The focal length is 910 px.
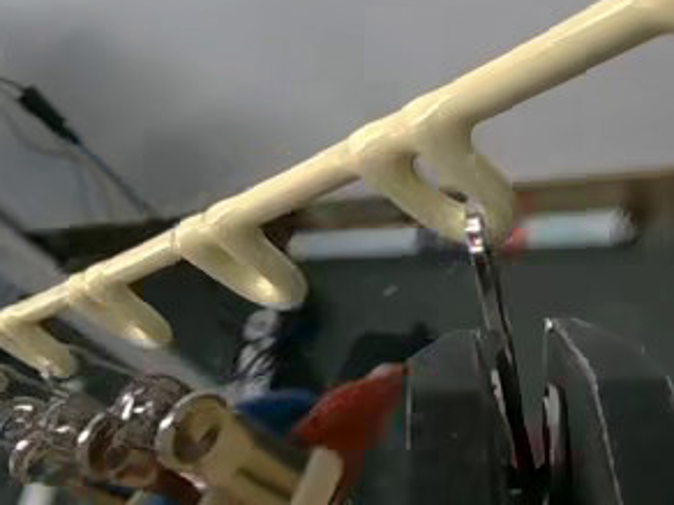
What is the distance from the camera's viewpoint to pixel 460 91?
104mm

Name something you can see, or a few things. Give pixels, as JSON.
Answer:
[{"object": "metal clip", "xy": [490, 317]}]

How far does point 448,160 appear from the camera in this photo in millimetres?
108

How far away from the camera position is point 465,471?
70 millimetres

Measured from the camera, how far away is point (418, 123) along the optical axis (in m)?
0.107

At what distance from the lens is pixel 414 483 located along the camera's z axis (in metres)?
0.070

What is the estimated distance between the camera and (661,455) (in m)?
0.070
